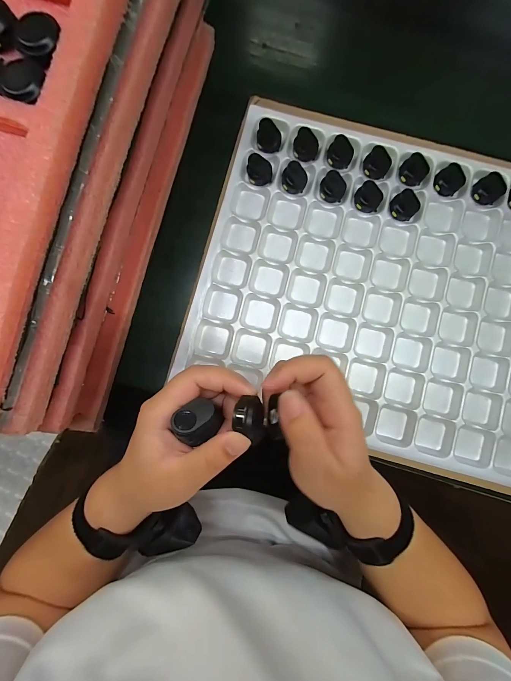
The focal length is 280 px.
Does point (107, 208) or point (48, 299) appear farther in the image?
point (107, 208)

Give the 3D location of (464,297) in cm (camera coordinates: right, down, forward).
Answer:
(25.3, -5.2, 34.5)

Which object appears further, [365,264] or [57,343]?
[365,264]

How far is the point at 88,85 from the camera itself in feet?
0.610

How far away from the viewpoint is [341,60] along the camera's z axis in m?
1.766

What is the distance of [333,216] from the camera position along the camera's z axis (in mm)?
345

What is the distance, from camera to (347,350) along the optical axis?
32.7 cm

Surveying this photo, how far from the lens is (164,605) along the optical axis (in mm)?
207

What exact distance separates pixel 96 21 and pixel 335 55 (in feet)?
7.530

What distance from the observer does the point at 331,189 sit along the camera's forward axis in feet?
1.102

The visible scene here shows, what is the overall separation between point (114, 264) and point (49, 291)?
0.068 m

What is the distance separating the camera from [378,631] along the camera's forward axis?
0.706ft

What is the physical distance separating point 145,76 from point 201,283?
0.591 ft

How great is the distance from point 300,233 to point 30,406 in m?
0.307

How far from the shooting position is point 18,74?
179 mm

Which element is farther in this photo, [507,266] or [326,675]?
[507,266]

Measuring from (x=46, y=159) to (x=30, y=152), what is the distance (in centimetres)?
1.4

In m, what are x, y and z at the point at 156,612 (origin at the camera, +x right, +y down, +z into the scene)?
(-0.070, 0.193, 0.202)

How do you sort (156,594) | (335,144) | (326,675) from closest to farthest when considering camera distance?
(326,675) → (156,594) → (335,144)

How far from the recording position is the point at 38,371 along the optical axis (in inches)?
8.18

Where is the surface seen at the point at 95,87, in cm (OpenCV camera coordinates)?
(-10.8, -17.1, 19.2)

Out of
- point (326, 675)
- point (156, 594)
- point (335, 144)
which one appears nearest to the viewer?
point (326, 675)

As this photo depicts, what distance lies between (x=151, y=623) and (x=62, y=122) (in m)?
0.332
